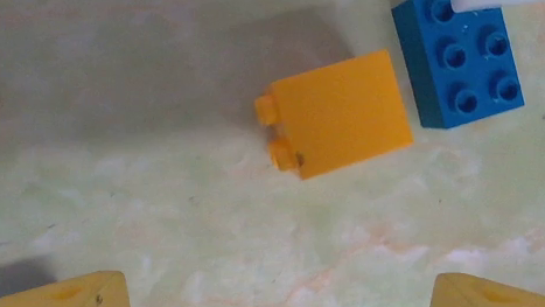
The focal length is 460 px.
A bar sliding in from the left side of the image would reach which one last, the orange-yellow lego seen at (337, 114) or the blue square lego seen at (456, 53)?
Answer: the blue square lego
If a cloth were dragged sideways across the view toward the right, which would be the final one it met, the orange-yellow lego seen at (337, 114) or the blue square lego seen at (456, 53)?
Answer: the blue square lego
